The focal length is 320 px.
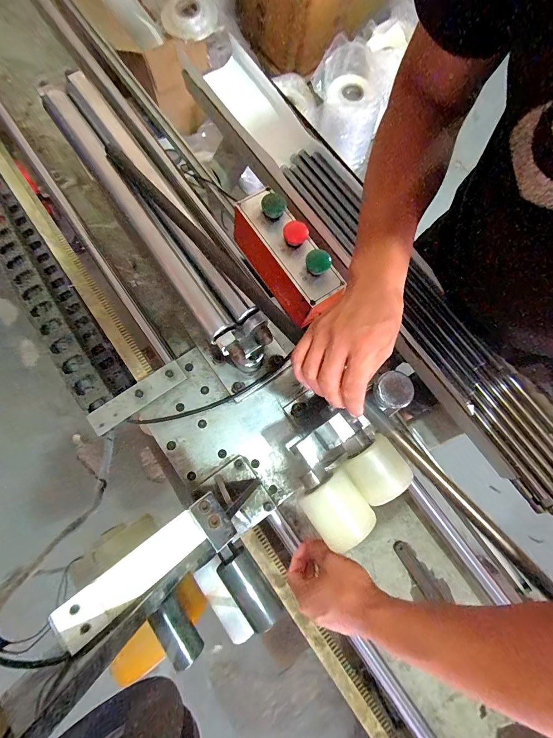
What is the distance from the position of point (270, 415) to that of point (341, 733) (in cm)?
128.4

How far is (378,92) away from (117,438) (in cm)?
151.5

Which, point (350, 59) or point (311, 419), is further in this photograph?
point (350, 59)

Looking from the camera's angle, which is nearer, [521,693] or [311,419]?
[521,693]

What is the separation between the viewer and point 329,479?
38.2 cm

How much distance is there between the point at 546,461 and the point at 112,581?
64.3cm

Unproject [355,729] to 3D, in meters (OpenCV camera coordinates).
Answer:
(0.265, 1.215, 1.075)

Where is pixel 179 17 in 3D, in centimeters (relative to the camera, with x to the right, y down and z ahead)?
(-33.0, -119.3, 108.5)

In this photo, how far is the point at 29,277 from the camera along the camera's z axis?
2.065ft

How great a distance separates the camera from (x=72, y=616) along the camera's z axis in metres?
0.217

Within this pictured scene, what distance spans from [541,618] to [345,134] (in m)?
1.589

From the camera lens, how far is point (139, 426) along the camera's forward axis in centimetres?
52.1

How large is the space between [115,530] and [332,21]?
80.97 inches

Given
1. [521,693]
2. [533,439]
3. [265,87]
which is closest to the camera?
[521,693]

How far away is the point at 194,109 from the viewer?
52.74 inches

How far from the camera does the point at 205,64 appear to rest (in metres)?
1.210

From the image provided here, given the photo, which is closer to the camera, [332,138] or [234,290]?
[234,290]

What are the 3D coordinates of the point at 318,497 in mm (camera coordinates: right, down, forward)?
(50, 152, 377)

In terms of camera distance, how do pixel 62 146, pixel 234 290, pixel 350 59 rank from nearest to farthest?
pixel 234 290
pixel 62 146
pixel 350 59

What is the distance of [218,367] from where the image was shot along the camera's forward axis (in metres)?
0.542

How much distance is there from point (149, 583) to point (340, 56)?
5.542 feet

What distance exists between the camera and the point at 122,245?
0.684 metres

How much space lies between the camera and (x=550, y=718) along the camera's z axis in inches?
8.70
